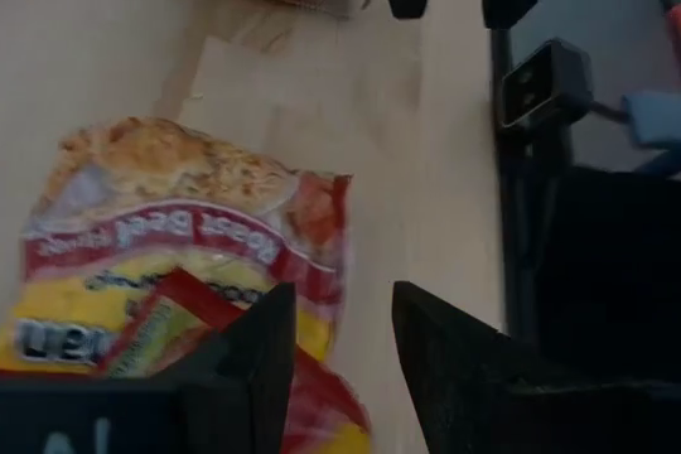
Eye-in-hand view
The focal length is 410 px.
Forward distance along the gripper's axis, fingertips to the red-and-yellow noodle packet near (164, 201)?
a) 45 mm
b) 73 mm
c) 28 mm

a)

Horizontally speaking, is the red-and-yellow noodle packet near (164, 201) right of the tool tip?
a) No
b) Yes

a)

